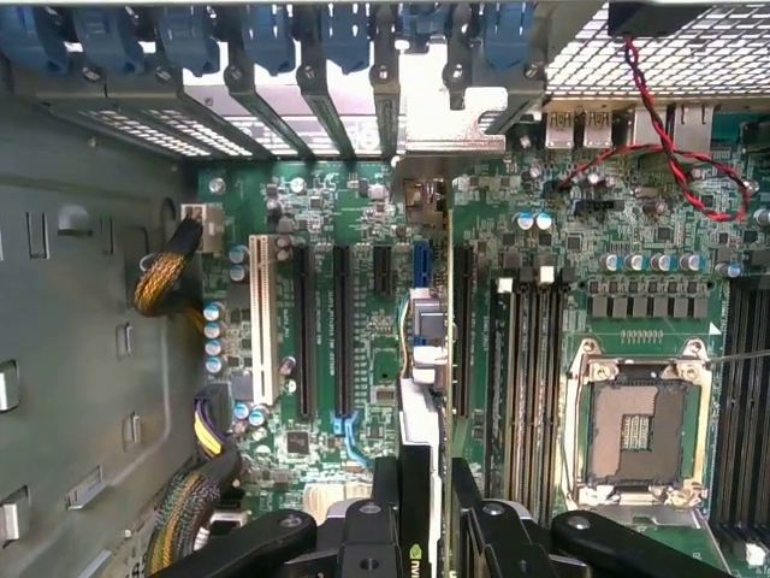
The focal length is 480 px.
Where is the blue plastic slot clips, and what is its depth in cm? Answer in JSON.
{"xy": [267, 36], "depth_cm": 11.6}
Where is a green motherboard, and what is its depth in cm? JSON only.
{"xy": [626, 240], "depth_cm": 24.1}
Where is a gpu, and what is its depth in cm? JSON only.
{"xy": [416, 414], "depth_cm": 12.9}
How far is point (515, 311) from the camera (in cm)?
24.1
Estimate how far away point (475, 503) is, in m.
0.102
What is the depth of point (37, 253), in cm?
14.4
